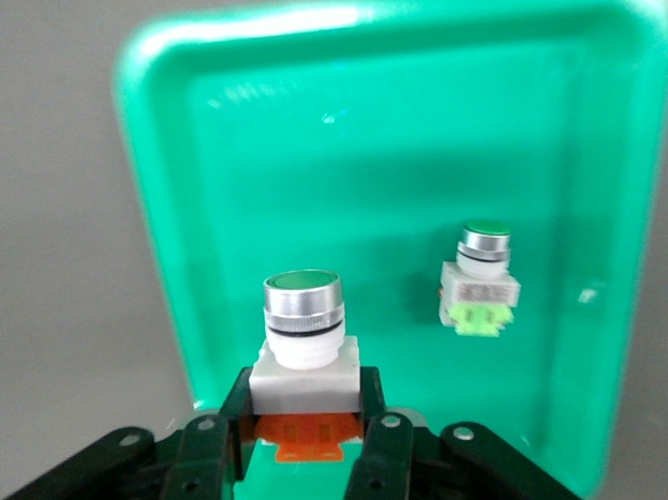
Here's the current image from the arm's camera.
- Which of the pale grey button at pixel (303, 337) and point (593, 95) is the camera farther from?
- point (593, 95)
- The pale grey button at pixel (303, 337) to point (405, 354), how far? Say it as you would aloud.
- six inches
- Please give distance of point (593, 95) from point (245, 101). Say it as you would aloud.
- seven inches
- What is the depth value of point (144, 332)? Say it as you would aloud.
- eleven inches
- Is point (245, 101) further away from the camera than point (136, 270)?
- no
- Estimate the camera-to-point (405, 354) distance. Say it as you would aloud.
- eleven inches
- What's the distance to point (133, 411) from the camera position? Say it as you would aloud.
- twelve inches
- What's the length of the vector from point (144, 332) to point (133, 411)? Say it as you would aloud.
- three inches
